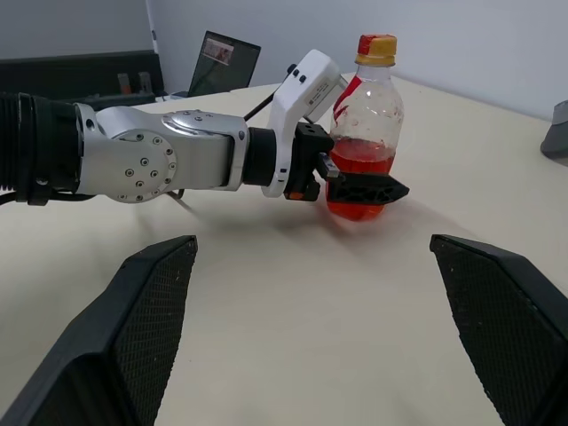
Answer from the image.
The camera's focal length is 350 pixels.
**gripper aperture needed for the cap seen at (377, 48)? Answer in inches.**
1.1 inches

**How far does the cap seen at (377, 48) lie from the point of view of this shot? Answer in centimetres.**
26.2 centimetres

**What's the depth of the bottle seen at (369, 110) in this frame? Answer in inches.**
11.0 inches

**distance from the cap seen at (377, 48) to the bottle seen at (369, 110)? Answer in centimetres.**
4.6 centimetres

